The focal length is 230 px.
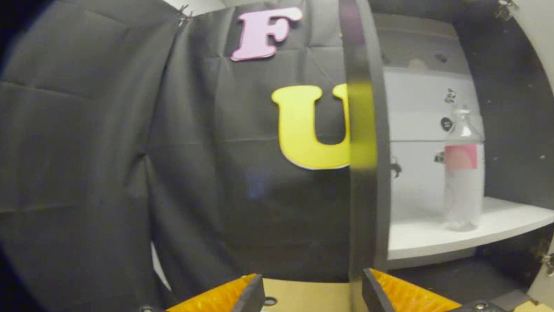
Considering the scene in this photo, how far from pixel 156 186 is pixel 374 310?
951 millimetres

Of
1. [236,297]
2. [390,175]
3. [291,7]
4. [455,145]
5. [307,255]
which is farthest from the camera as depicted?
[291,7]

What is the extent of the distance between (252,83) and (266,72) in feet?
0.27

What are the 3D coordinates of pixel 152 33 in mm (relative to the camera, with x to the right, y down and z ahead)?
(-692, -727, 866)

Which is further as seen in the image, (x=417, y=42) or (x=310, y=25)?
(x=310, y=25)

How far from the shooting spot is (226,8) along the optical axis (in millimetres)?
1005

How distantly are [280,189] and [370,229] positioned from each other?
524 mm

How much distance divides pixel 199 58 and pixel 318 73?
58.7cm

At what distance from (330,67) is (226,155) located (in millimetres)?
563

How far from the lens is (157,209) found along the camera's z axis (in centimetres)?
83.9

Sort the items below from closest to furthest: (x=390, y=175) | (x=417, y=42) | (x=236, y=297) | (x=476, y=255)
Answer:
1. (x=236, y=297)
2. (x=390, y=175)
3. (x=476, y=255)
4. (x=417, y=42)

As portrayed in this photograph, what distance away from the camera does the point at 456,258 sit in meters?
0.40

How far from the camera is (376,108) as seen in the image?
21.9 centimetres

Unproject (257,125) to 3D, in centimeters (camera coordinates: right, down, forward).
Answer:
(-7.3, -13.0, 81.6)

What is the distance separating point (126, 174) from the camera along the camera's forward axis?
0.75m

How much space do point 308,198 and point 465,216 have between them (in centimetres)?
53.2

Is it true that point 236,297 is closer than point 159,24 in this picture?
Yes

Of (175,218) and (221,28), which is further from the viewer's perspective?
(221,28)

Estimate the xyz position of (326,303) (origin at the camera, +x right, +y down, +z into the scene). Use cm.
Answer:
(12.9, 51.2, 52.5)

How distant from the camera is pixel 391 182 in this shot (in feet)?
0.70

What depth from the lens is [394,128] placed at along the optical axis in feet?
1.68

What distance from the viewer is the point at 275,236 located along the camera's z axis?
2.467ft

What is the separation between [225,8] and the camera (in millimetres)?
1007
